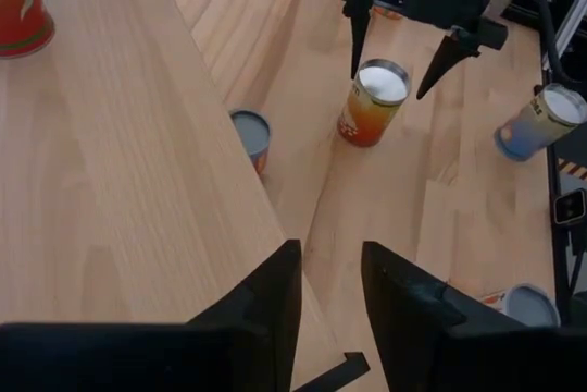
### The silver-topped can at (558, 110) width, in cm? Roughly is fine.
6

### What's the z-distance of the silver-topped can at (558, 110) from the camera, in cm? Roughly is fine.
47

